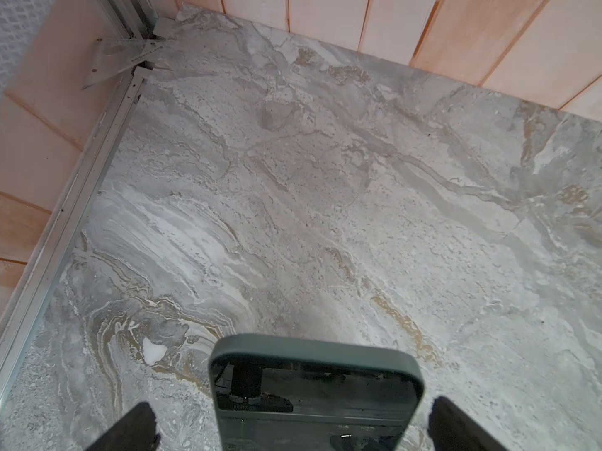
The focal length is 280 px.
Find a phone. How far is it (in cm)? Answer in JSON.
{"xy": [314, 404], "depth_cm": 9.4}
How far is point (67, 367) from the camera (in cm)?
23.0
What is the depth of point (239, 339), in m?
0.088
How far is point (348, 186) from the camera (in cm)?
24.5
